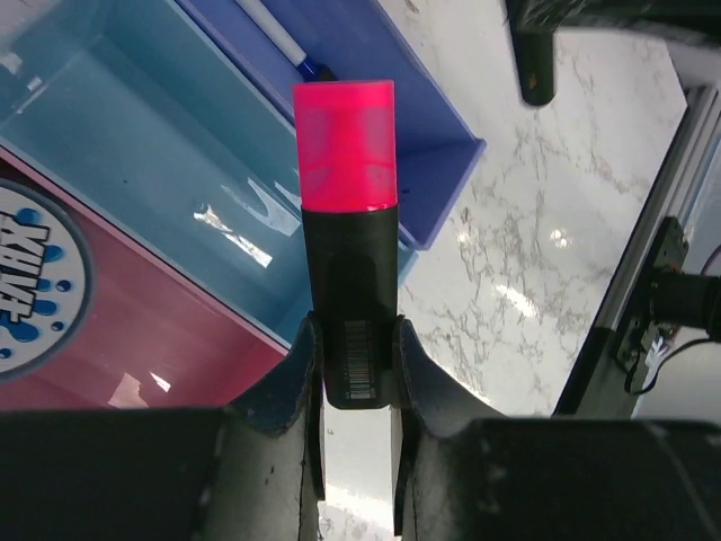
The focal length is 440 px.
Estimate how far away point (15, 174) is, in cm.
13.3
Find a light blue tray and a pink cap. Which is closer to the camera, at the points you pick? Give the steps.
Light blue tray: at (135, 135), depth ≈ 20.9 cm
Pink cap: at (344, 147), depth ≈ 10.9 cm
Comparison: 10.9 < 20.9
Answer: pink cap
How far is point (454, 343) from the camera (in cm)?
35.3
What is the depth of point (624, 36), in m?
0.45
